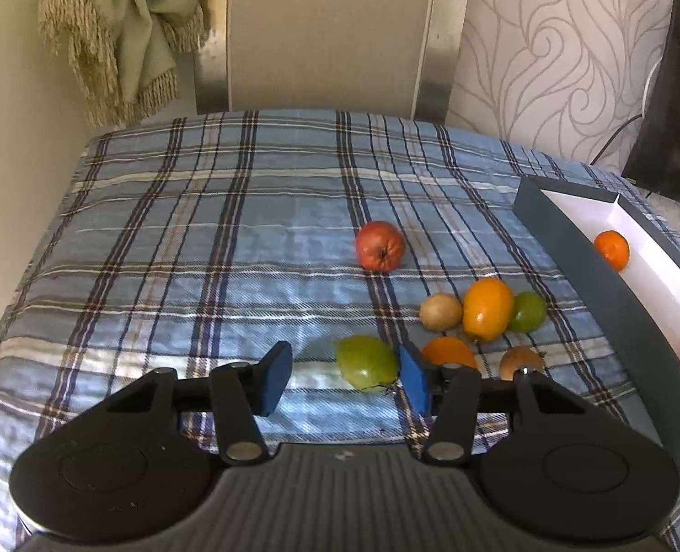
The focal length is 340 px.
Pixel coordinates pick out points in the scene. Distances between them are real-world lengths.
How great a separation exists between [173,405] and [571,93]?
2.477ft

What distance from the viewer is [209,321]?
0.187 meters

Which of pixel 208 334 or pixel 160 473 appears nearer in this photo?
pixel 160 473

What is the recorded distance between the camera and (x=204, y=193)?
0.287 meters

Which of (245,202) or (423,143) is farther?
(423,143)

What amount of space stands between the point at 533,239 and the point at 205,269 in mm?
278

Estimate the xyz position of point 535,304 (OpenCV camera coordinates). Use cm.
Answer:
(12.1, 1.8, 18.8)

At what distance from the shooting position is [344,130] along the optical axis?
364mm

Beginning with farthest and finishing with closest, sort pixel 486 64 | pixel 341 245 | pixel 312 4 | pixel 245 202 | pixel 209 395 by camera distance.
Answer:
pixel 486 64 → pixel 312 4 → pixel 245 202 → pixel 341 245 → pixel 209 395

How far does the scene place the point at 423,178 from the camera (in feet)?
1.120

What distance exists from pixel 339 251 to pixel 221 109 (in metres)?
0.364

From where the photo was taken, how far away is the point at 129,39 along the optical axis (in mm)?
268

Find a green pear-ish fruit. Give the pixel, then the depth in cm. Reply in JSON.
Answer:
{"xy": [366, 362], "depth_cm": 15.4}

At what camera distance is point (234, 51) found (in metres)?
0.401

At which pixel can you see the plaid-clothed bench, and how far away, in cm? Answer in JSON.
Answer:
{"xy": [209, 238], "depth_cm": 24.0}

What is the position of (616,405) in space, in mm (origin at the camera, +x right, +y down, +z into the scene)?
(172, 82, 150)

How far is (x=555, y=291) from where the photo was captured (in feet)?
0.748

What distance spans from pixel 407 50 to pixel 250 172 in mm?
308

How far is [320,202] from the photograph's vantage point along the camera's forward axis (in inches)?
11.33
